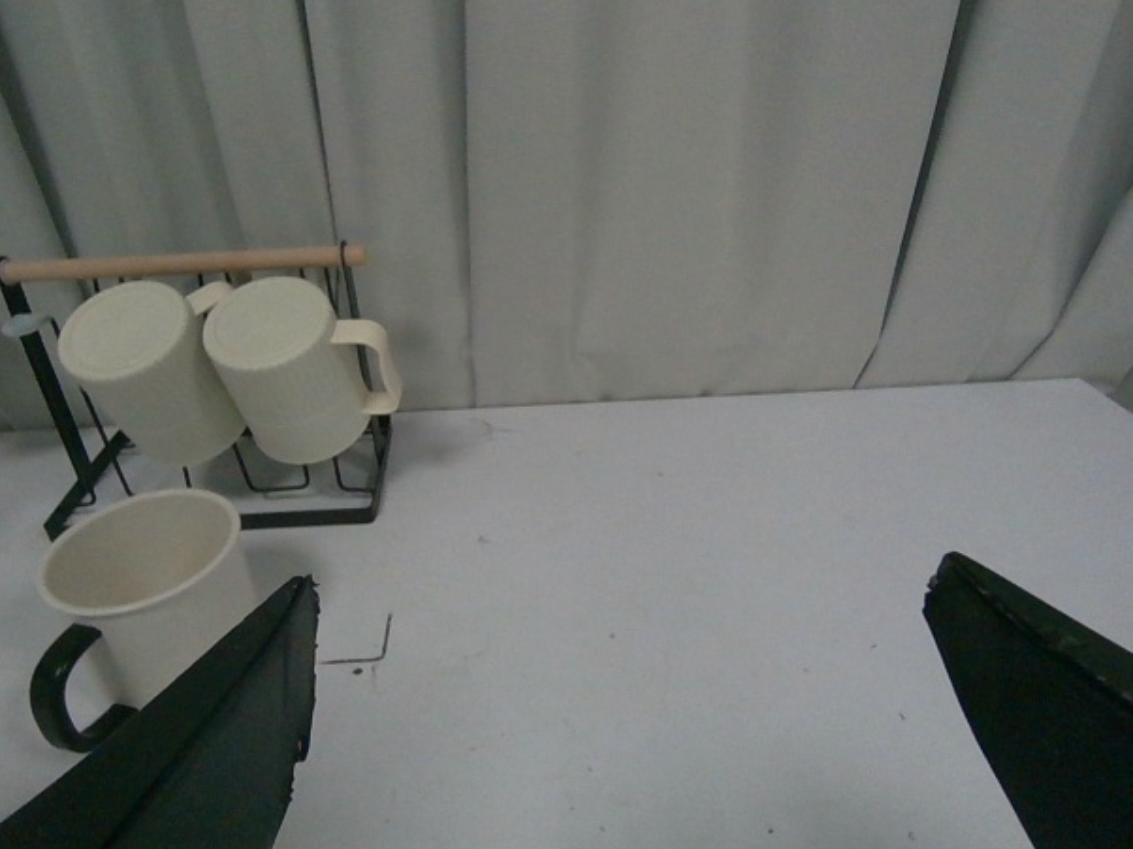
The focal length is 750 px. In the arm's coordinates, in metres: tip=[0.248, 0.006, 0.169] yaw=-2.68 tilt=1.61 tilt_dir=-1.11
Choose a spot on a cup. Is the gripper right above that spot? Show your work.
Cup: at (151, 576)
Where the gripper would land: below the picture
Gap right in the picture ~ -0.234 m
Gap up in the picture ~ 0.254 m
Picture right, in the arm's axes = (cos(yaw), sin(yaw)) = (cos(-2.68), sin(-2.68)) = (-0.895, -0.445)
Picture up, in the arm's axes = (-sin(yaw), cos(yaw)) = (0.445, -0.895)
Move = gap right * picture right + gap up * picture up = -0.234 * (-0.895, -0.445) + 0.254 * (0.445, -0.895) = (0.322, -0.123) m
New position = tip + move = (0.248, 0.006) + (0.322, -0.123) = (0.570, -0.117) m
Distance to move = sqrt(0.322**2 + (-0.123)**2) = 0.345 m
Lined up (within 0.02 m)? 0.345 >= 0.02, so no
